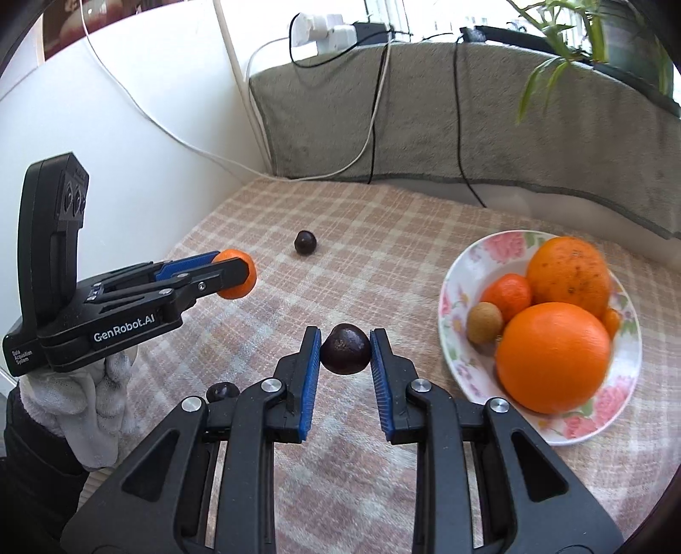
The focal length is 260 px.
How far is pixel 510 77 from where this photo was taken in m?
0.174

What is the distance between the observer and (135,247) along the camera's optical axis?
300 millimetres

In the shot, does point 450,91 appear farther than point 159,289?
Yes

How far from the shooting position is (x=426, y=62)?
0.213 meters

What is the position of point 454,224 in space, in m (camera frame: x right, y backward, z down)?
(0.123, -0.268, -0.049)

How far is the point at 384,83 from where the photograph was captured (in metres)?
0.257

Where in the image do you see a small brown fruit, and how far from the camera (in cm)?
(484, 321), 13.9 cm

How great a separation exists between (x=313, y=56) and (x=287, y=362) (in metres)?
0.373

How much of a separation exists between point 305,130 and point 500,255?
0.334 m

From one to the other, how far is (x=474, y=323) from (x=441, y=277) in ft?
0.268

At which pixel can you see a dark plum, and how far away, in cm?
[344, 349], 11.1 cm

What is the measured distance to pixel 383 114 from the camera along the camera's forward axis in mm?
291

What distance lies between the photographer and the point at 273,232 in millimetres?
323

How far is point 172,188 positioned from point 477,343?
0.433 m

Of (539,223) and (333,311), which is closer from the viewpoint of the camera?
(333,311)

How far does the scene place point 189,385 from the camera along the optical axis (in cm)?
18.5

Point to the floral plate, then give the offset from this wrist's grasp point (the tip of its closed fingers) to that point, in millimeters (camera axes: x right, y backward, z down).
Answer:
[450,298], offset (73, -40, -16)

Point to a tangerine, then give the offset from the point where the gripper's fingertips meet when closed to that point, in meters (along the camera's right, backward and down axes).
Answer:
[508,295], offset (0.107, -0.016, -0.019)

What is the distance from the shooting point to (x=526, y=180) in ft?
0.805

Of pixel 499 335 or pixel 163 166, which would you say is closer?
pixel 499 335

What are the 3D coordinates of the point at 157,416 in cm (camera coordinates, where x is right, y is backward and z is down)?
(-16.6, -16.2, 13.2)
